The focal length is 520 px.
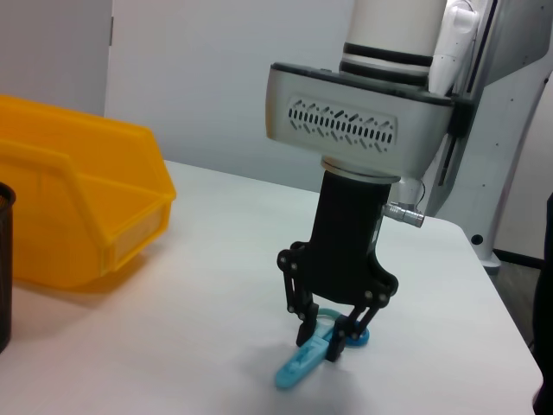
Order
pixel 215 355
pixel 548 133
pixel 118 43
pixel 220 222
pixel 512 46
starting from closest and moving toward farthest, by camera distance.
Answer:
pixel 215 355 < pixel 220 222 < pixel 118 43 < pixel 512 46 < pixel 548 133

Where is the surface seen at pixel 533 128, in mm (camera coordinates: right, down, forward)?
(1321, -409, 2672)

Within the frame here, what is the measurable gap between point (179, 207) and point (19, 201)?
0.893ft

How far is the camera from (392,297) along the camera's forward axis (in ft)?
1.75

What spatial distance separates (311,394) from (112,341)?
0.15 metres

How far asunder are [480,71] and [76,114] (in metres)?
1.71

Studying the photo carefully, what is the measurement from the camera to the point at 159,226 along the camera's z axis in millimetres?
513

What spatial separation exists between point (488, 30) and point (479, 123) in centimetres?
32.2

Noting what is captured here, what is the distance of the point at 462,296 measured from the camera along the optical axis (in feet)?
1.86

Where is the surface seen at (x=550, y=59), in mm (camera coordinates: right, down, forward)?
(983, -529, 1864)

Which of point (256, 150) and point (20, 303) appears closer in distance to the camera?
point (20, 303)

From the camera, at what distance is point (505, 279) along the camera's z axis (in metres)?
2.73

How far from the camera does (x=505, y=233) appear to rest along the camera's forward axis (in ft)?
9.42

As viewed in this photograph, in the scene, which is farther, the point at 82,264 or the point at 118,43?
the point at 118,43

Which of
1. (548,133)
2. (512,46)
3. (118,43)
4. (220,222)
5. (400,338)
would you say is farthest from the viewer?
(548,133)

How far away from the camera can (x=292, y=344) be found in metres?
0.42

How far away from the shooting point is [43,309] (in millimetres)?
411

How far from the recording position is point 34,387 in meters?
0.33

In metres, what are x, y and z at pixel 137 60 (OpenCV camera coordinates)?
(-0.218, -0.245, 0.869)

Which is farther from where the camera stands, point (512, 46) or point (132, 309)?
point (512, 46)

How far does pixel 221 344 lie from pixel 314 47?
618mm

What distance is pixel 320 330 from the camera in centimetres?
43.6

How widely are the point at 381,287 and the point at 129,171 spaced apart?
28.8 cm
